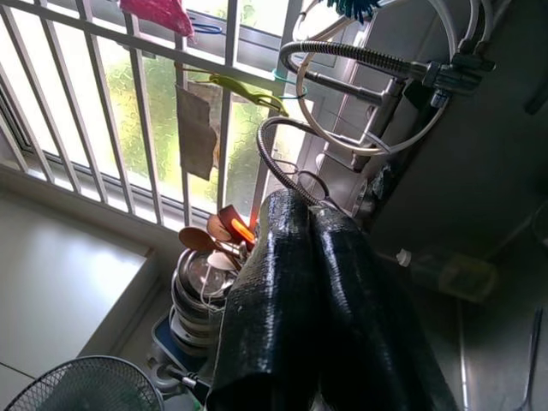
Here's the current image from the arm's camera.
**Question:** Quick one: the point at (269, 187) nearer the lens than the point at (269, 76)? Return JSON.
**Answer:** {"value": false}

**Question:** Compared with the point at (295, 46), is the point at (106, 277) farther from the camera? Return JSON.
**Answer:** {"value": true}

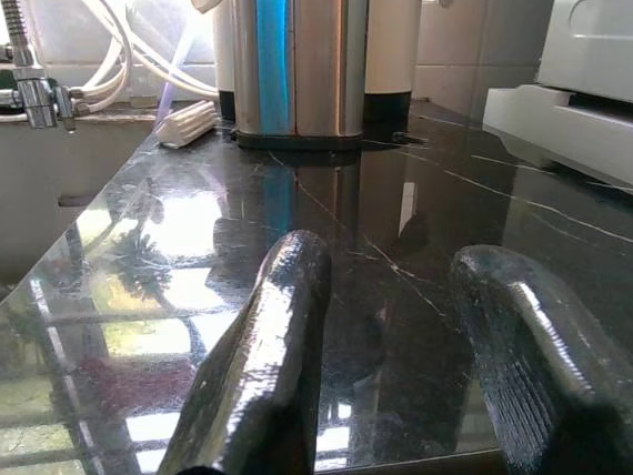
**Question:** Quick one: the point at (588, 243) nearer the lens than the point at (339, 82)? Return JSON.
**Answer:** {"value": true}

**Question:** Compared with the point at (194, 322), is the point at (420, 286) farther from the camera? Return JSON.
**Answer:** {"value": true}

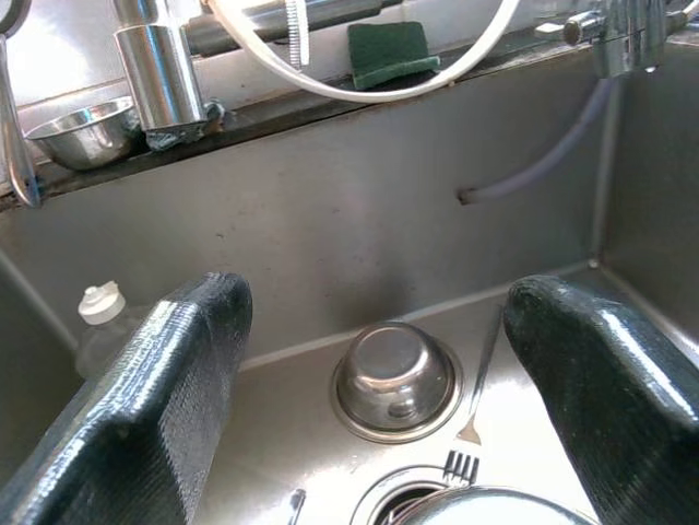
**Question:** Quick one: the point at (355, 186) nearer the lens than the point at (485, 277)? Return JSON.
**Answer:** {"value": true}

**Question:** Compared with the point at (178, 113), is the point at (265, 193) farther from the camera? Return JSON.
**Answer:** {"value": true}

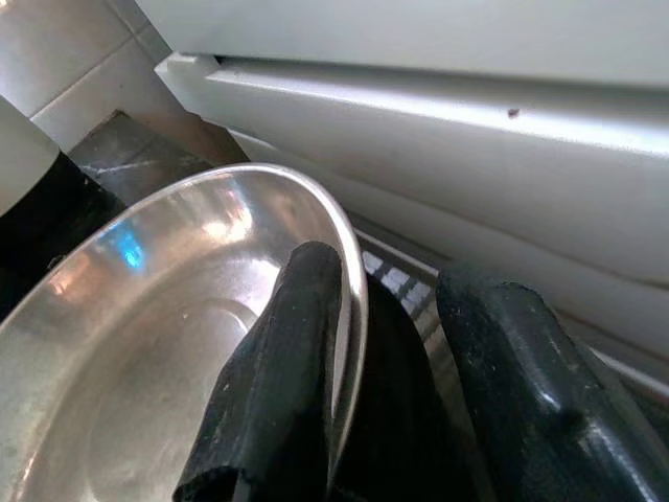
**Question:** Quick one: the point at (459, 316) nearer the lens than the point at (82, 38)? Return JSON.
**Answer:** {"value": true}

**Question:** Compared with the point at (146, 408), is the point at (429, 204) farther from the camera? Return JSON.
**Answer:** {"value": true}

